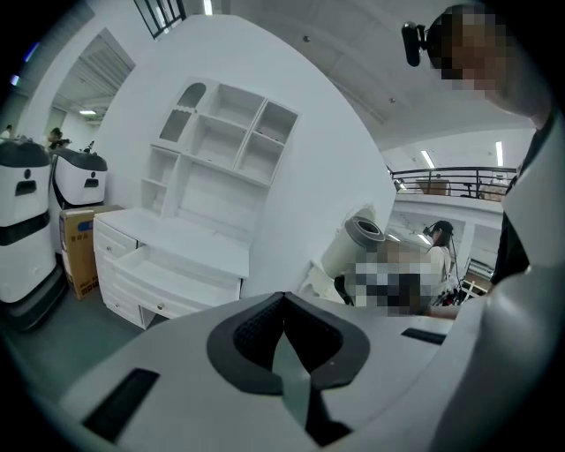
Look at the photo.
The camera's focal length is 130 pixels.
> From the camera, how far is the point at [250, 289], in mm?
The depth is 1299 mm.
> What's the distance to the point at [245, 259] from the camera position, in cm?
Close to 82.6 cm.
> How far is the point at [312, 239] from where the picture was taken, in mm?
Estimated at 1367 mm.
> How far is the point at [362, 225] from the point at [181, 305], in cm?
Looks like 59.1 cm.
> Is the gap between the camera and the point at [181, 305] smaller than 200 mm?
No.
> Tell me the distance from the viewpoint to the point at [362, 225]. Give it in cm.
21.1 cm, roughly.
